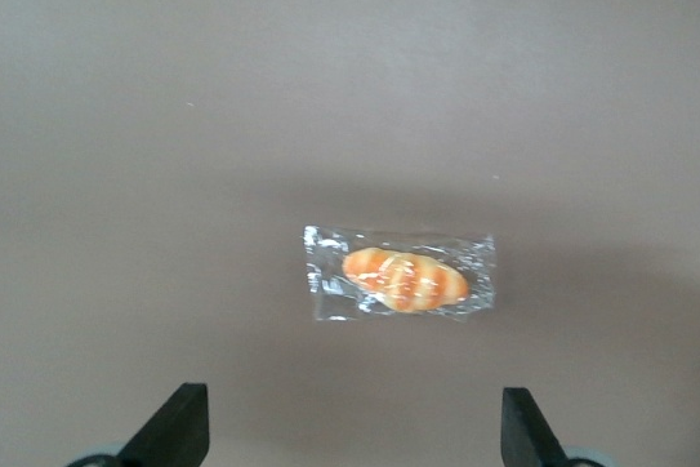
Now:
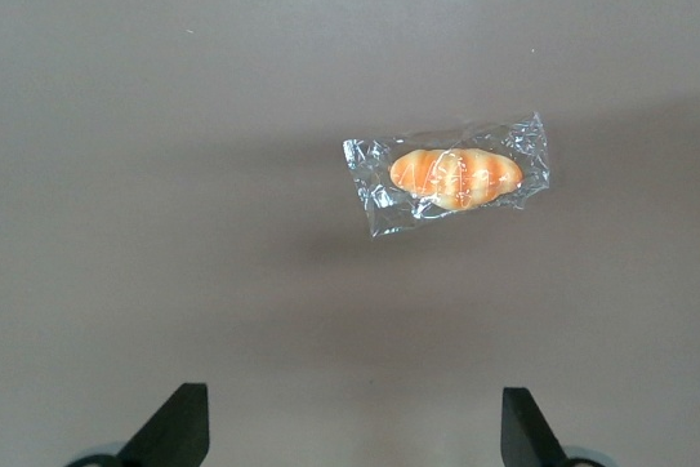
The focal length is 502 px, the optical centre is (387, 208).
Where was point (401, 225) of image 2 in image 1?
[346, 314]
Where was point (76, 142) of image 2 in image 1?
[65, 178]
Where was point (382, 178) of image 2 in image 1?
[334, 268]
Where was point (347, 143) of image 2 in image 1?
[308, 230]
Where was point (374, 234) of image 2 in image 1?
[319, 318]
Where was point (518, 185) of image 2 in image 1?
[462, 299]
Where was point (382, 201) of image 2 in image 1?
[331, 289]
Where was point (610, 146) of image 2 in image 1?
[557, 279]
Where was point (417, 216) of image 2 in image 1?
[362, 308]
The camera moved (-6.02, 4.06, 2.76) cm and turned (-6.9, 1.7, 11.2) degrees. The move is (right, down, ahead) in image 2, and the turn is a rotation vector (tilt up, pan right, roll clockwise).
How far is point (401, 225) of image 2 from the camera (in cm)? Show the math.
Same point in image 1: (346, 314)
Lens distortion: small
Without the rotation = (346, 314) rotated by (6.9, -1.7, -11.2) degrees = (347, 260)
Shift in x = 347 - 401 = -54 px
Pixels from centre = 347 - 387 = -40 px
Depth = (focal length · move right - pixels from centre · move ahead) / shift = (502 · (-6.02) - (-40) · 2.76) / (-54) = (-3022.04 - (-110.4)) / (-54) = -2911.64 / (-54) = 53.9 cm
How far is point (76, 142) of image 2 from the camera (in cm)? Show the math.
Same point in image 1: (65, 178)
Lens distortion: small
Without the rotation = (65, 178) rotated by (6.9, -1.7, -11.2) degrees = (36, 183)
Shift in y = 183 - 142 = 41 px
Pixels from centre = 183 - 208 = -25 px
Depth = (focal length · move down - pixels from centre · move ahead) / shift = (502 · 4.06 - (-25) · 2.76) / 41 = (2038.12 - (-69)) / 41 = 2107.12 / 41 = 51.4 cm
